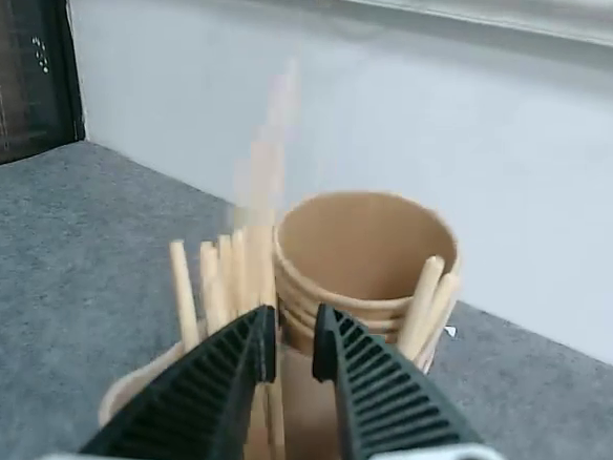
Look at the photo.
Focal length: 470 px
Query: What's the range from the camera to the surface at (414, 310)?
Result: around 14.8 centimetres
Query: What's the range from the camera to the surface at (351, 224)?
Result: around 21.6 centimetres
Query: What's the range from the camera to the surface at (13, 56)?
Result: around 56.0 centimetres
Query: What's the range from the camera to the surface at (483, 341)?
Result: around 39.8 centimetres
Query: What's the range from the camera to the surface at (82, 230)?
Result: around 46.8 centimetres
